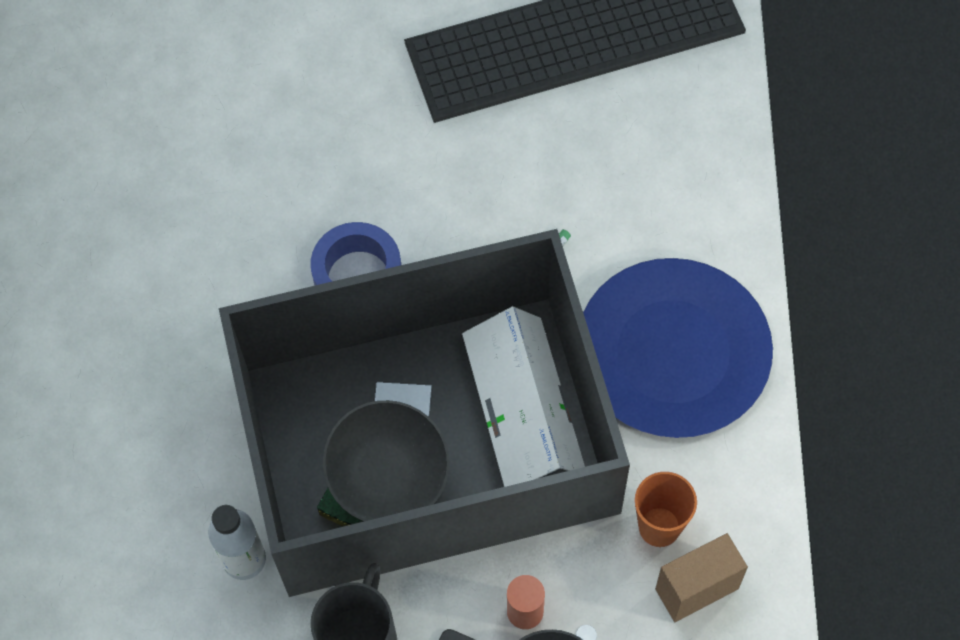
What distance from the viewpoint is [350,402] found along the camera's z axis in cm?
217.1

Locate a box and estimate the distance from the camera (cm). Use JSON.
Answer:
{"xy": [522, 397], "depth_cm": 208.2}

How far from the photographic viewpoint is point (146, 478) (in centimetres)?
213.8

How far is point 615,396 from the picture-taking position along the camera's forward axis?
2.158m

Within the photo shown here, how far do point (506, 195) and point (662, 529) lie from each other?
0.515 metres

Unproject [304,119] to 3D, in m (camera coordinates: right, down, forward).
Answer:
(-0.229, -0.262, 2.341)

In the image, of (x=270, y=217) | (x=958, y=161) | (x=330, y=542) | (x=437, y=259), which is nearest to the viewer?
(x=330, y=542)

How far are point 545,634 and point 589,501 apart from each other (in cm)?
15.7

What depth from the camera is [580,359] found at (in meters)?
2.070

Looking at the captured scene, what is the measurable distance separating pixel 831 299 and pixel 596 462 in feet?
2.932

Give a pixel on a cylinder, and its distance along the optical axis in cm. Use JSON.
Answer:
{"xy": [525, 602], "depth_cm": 199.1}

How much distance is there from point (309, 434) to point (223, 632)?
10.13 inches

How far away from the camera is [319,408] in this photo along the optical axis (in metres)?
2.169

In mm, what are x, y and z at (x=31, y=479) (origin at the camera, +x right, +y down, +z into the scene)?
(-535, 190, 2140)

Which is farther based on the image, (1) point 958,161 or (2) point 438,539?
(1) point 958,161

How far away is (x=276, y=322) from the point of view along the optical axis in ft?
6.856

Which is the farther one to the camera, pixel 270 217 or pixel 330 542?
pixel 270 217

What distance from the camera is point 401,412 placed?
6.863 ft

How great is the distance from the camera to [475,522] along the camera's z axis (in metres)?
2.001
